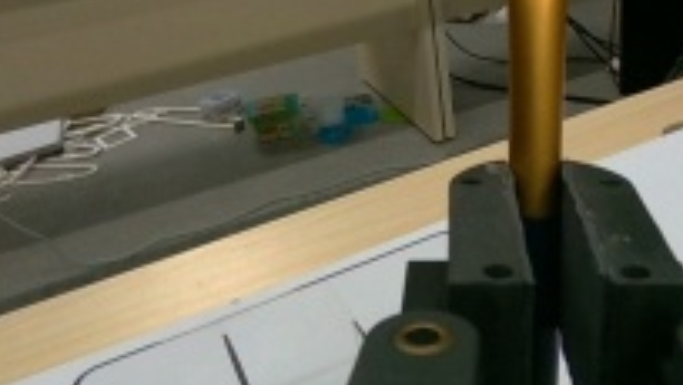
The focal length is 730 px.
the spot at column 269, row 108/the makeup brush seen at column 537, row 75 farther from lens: spot at column 269, row 108
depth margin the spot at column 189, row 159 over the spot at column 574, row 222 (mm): 2059
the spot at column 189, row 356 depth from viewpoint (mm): 236
